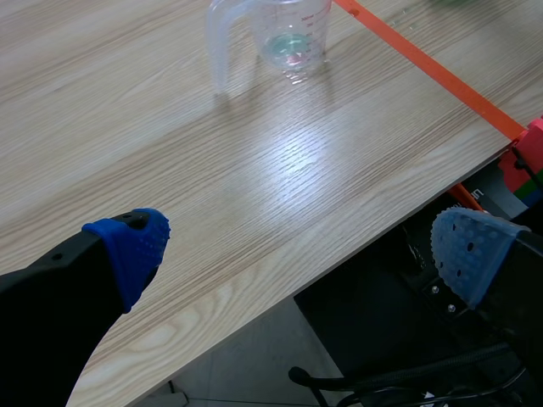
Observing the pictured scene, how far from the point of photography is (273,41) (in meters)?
0.323

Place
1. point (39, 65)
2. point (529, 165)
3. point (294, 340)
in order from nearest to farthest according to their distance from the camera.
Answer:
point (529, 165) → point (39, 65) → point (294, 340)

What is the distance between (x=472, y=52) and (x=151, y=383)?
42.9 cm

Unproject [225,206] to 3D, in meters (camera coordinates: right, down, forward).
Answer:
(-0.043, -0.003, 0.295)

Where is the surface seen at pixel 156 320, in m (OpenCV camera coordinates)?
(-0.091, 0.086, 0.257)

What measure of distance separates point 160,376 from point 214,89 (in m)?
0.275

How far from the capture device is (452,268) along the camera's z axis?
0.324ft

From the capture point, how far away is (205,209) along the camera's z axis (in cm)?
29.5

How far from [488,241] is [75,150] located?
1.199 ft

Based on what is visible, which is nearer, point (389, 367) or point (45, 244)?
point (45, 244)

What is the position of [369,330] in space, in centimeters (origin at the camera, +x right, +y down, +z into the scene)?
(13.0, 16.5, 45.5)

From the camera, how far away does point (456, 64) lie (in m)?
0.341

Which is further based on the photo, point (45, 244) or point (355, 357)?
point (355, 357)

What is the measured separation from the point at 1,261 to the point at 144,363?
165 mm

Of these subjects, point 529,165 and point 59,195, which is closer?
point 529,165

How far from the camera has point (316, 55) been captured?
349 mm

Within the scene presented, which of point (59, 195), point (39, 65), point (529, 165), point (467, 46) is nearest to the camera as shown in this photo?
point (529, 165)

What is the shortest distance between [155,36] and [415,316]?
1.609ft

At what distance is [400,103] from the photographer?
32.6 cm

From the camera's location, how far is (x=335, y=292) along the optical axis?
18.95 inches

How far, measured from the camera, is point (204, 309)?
25.8 centimetres

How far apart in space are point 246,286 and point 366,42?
0.961 ft

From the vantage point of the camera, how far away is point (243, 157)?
0.315 metres
